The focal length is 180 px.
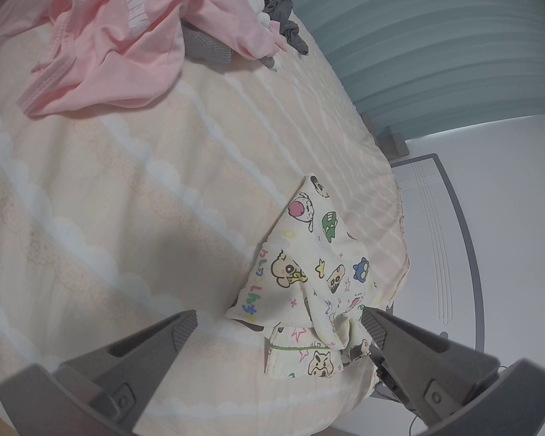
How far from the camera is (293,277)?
0.516 feet

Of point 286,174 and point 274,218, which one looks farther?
point 286,174

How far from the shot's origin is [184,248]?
4.83 inches

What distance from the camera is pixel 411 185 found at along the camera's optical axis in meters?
0.96

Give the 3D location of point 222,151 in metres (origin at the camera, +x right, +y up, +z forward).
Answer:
(-0.050, 0.066, 0.168)

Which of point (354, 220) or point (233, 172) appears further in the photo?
point (354, 220)

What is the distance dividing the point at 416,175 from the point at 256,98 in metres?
1.26

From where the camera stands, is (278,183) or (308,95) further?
(308,95)

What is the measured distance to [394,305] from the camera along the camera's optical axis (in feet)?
2.17

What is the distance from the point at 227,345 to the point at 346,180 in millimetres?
437

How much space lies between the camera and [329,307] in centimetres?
19.1

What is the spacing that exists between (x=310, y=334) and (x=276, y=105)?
336mm

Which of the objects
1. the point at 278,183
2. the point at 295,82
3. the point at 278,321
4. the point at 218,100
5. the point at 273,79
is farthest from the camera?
the point at 295,82

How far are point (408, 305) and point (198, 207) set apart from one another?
92.9 cm

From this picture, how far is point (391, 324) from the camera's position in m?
0.06

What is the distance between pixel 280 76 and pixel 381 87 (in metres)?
1.27

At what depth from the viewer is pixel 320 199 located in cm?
23.3

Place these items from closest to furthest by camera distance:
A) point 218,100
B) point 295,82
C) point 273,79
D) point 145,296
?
1. point 145,296
2. point 218,100
3. point 273,79
4. point 295,82

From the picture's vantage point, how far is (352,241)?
279 mm

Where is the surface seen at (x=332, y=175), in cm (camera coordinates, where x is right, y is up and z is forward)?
(13.0, 9.3, 36.6)

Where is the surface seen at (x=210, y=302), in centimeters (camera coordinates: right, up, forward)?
(-5.0, -6.6, 12.7)

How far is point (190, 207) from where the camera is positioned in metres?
0.13

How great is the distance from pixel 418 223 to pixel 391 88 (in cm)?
102.5
